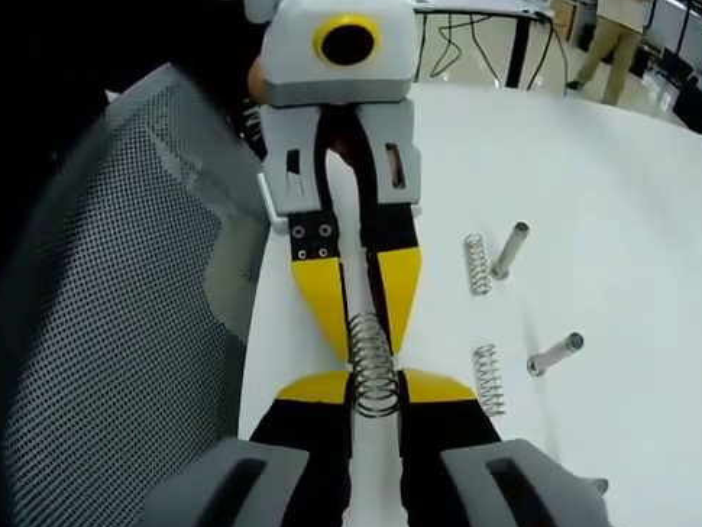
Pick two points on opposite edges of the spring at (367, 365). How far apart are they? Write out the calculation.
Real size ≈ 1.8 cm
Edges: (351, 368), (393, 362)
Apparent size = √((393 − 351)² + (368 − 362)²) = 42 px
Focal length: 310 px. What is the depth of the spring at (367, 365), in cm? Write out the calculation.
Depth = focal length × real size / apparent size = 310 × 1.8 / 42 = 13.3 cm
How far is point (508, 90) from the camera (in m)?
0.452
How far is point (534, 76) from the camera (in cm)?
210.5
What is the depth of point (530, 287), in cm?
23.0
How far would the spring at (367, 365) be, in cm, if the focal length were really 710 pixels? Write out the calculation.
Depth = focal length × real size / apparent size = 710 × 1.8 / 42 = 30.4 cm
